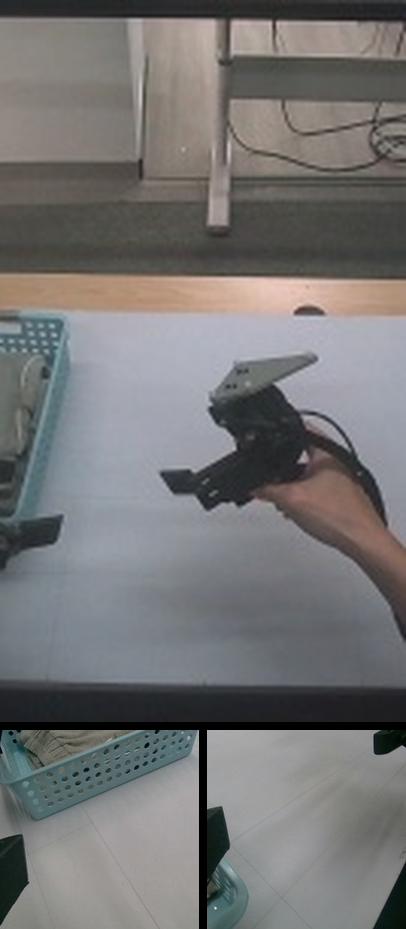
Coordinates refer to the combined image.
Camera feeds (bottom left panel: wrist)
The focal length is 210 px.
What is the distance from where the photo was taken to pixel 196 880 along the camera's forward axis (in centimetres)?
21.9

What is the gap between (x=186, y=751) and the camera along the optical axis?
319 mm

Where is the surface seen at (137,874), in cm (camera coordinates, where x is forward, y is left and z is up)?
(23.3, -4.3, -5.1)

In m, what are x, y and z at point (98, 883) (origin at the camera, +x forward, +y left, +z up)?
(0.234, 0.001, -0.061)

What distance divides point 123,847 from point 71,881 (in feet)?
0.242

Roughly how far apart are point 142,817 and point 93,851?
0.080m

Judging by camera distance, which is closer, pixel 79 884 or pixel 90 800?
pixel 79 884

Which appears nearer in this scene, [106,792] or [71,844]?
[71,844]

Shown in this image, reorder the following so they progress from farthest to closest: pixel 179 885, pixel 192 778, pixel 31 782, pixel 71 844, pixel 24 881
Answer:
1. pixel 192 778
2. pixel 71 844
3. pixel 31 782
4. pixel 179 885
5. pixel 24 881

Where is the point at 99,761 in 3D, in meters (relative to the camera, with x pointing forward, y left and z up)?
(0.260, 0.000, 0.085)

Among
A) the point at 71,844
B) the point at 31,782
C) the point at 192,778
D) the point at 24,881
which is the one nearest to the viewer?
the point at 24,881

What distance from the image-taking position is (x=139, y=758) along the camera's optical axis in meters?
0.286

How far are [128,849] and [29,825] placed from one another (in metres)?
0.145

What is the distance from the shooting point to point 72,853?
0.261 meters

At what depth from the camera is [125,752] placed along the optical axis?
0.267 m

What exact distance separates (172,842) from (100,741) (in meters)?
0.204

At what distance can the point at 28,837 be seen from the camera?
285 mm

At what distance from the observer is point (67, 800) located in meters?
0.289

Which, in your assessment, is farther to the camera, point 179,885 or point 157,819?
point 157,819

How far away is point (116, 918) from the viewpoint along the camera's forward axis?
8.27 inches

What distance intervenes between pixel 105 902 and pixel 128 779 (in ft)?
0.599

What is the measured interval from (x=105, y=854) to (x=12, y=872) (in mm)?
188

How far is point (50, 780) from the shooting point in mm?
250
